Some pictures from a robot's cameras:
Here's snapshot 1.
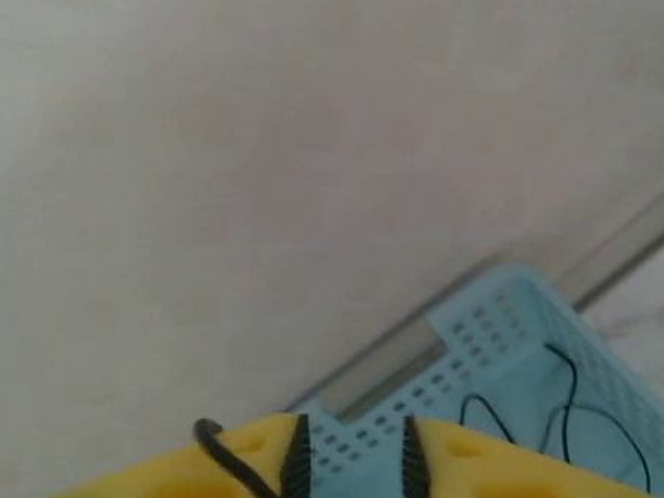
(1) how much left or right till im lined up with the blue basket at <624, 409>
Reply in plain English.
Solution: Roughly 0.143 m to the right for the blue basket at <624, 409>.
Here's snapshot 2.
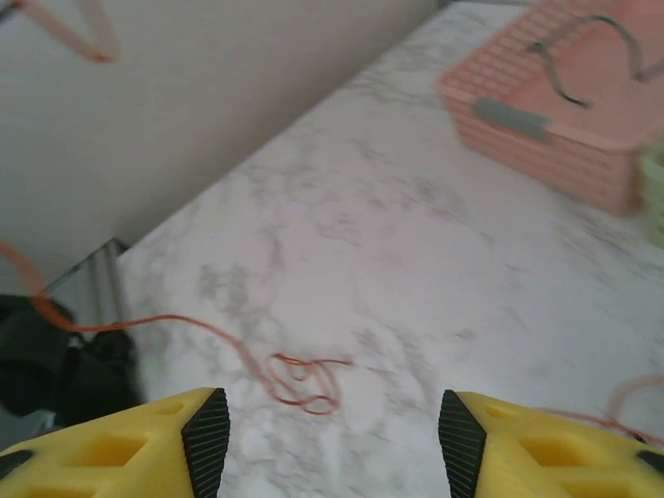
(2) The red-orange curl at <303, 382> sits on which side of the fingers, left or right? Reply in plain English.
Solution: Easy: left.
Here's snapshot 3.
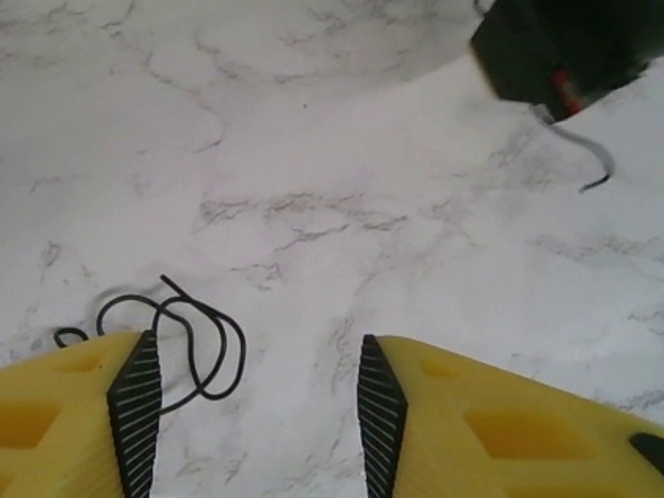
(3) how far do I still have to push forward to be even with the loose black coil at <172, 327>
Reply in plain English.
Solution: 0.167 m from the fingertips.
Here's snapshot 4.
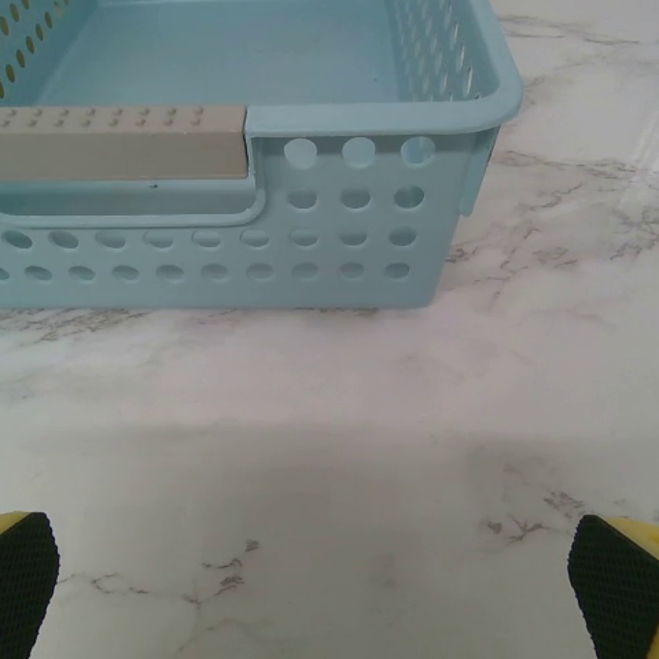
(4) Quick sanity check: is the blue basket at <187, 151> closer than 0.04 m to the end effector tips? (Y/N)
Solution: N
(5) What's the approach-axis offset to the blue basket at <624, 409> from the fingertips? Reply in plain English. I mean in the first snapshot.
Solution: Estimated 0.171 m.
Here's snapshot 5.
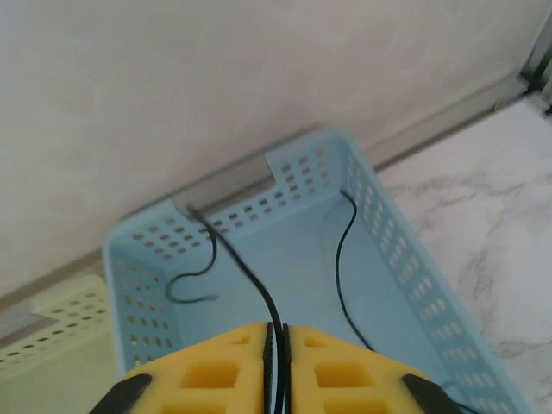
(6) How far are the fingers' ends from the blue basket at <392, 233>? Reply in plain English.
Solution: Approximately 0.169 m.
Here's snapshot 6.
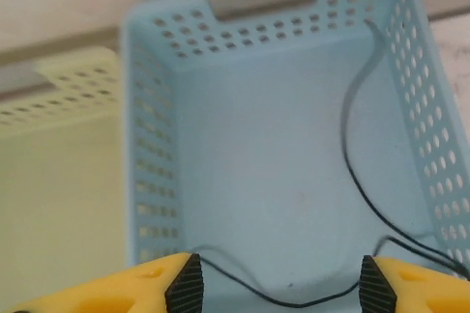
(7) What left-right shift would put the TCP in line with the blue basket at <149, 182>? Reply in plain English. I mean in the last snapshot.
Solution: My estimate is 0.092 m to the left.
